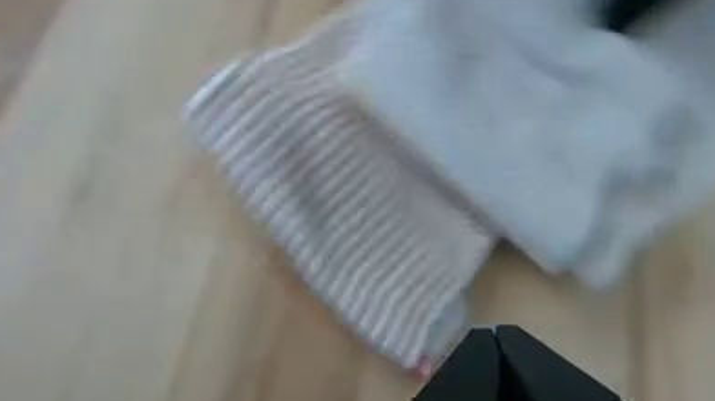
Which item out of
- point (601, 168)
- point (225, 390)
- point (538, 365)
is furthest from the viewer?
point (601, 168)

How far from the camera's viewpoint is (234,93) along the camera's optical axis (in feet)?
0.483

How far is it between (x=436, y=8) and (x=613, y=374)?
0.111 metres

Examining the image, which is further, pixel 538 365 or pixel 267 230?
pixel 267 230

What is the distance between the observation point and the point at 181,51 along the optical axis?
15.2cm

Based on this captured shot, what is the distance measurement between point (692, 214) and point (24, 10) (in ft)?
0.668

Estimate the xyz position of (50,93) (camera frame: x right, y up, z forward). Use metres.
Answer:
(-0.065, 0.022, 0.137)

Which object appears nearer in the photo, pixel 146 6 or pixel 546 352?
pixel 546 352

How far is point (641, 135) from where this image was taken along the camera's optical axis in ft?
0.491

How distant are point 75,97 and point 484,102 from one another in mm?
94

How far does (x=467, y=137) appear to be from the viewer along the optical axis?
149 millimetres

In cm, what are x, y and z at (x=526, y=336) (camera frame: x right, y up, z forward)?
(2.9, -2.3, 9.6)

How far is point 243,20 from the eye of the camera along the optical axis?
16.2 centimetres

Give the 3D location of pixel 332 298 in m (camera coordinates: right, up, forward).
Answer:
(-0.005, -0.023, 0.137)

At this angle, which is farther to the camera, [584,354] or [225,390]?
[584,354]

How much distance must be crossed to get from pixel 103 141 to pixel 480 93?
0.088 metres

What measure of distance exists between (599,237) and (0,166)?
13.8cm

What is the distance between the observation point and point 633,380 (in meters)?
0.159

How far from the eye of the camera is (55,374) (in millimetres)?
115

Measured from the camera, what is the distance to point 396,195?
15.0 cm

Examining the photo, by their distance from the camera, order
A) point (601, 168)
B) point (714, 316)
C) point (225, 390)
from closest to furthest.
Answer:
point (225, 390)
point (601, 168)
point (714, 316)

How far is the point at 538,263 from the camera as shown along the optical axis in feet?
0.499
